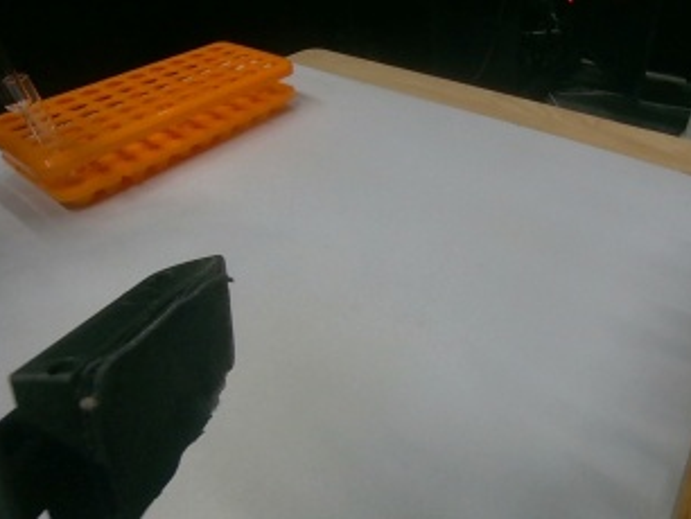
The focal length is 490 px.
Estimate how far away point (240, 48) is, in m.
0.52
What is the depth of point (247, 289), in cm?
30.7
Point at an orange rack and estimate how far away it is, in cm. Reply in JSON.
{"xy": [143, 118], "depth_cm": 39.7}
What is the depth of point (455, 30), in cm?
156.0
